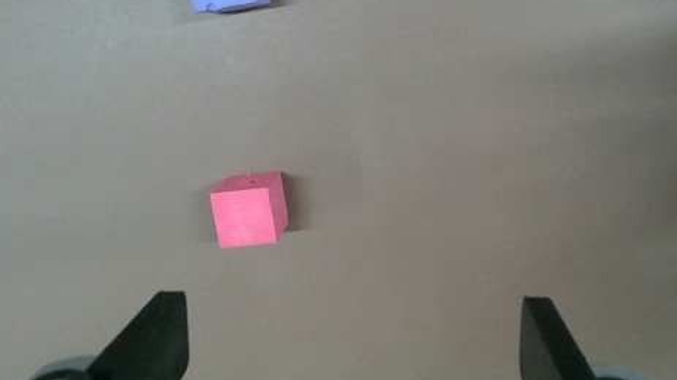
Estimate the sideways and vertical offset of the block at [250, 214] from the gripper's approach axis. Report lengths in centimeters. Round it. The gripper should go 13 centimeters to the left and 7 centimeters down.
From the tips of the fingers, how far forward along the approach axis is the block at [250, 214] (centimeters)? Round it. 40 centimeters in the pointing direction.
